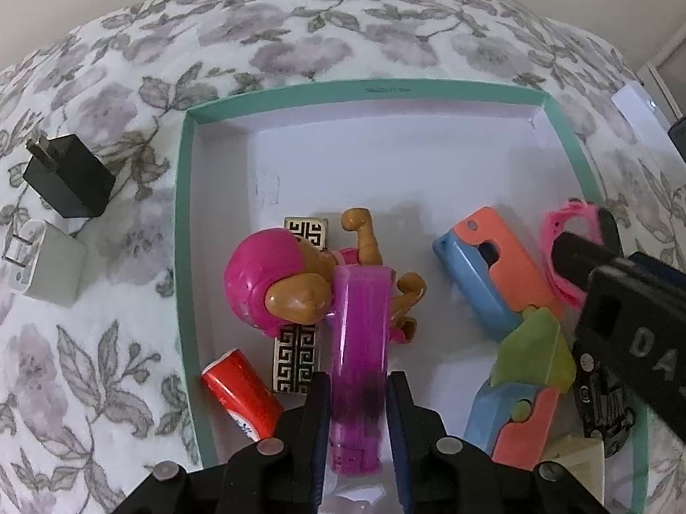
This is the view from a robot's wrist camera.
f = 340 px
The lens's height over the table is 16 centimeters.
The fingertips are 3 centimeters off the table.
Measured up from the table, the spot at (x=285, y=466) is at 8 centimeters.
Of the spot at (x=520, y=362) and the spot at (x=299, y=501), the spot at (x=299, y=501) is higher.
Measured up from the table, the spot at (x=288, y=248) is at 5 centimeters.
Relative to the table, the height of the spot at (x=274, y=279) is 5 centimeters.
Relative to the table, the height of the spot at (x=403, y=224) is 0 centimeters.
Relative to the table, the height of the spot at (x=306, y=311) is 5 centimeters.
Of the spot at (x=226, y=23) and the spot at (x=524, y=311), the spot at (x=226, y=23) is lower.
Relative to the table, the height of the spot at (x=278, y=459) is 8 centimeters.
